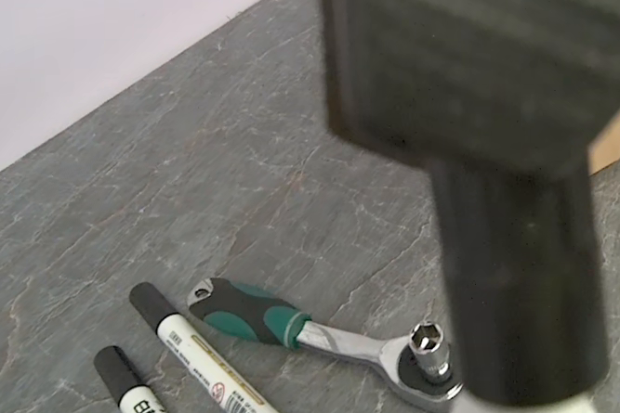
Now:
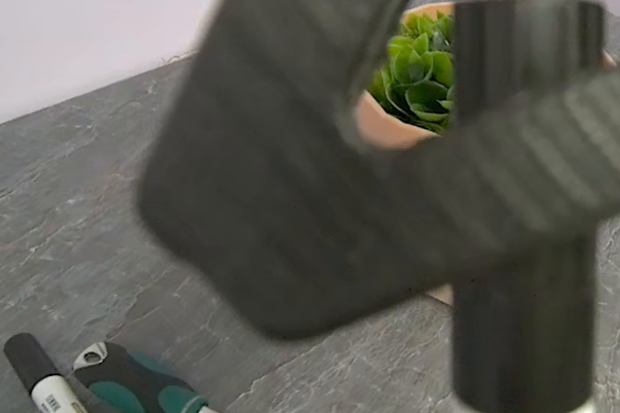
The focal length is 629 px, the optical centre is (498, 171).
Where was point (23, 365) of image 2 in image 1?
[146, 309]
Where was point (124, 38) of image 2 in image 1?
[186, 4]
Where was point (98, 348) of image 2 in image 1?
[206, 284]
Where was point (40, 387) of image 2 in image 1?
[163, 326]
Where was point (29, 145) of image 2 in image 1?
[123, 121]
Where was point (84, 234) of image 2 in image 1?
[181, 189]
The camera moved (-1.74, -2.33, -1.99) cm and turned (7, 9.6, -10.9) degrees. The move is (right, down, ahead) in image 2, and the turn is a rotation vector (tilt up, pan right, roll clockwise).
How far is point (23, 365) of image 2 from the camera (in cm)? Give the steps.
Match in image 1: (146, 309)
Lens distortion: small, but non-square pixels can throw off triangulation
Depth by eye ≈ 29.7 cm
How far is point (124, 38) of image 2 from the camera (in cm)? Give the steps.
Match in image 1: (186, 4)
Lens distortion: small, but non-square pixels can throw off triangulation
Depth by eye ≈ 51.6 cm
